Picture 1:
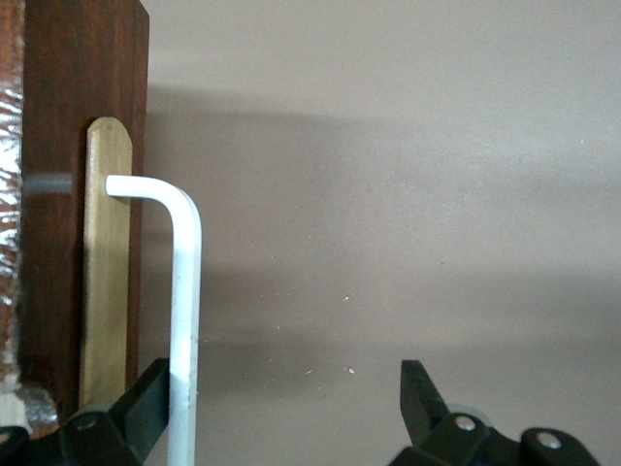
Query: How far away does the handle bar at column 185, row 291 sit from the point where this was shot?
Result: 0.131 m
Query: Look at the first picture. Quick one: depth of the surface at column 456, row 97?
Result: 0.278 m
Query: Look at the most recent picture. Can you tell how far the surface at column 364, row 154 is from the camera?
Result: 0.279 m
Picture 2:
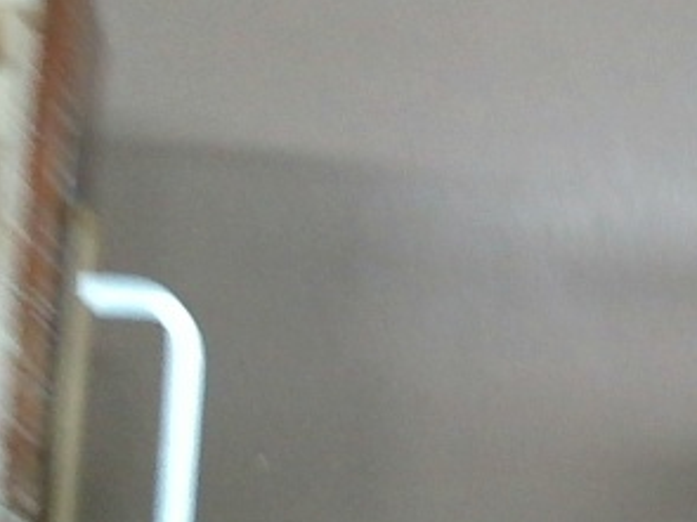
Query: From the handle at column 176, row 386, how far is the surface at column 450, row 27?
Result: 0.203 m
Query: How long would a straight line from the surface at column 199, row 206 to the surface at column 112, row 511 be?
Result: 0.131 m
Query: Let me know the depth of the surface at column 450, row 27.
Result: 0.429 m
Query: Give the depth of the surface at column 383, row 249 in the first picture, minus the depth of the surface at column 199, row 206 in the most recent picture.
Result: -0.132 m
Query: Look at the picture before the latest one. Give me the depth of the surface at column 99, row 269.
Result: 0.136 m
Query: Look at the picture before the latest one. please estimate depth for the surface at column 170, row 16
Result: 0.279 m
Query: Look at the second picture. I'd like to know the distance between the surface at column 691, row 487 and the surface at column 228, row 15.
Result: 0.308 m
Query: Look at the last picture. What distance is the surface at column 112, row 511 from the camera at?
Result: 0.400 m
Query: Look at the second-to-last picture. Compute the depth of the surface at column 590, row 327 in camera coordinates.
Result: 0.280 m
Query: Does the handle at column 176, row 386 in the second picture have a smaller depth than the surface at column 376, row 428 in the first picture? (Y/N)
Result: N
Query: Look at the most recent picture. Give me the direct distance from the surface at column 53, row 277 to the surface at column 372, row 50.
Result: 0.215 m
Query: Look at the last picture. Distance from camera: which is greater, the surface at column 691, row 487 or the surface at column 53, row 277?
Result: the surface at column 691, row 487
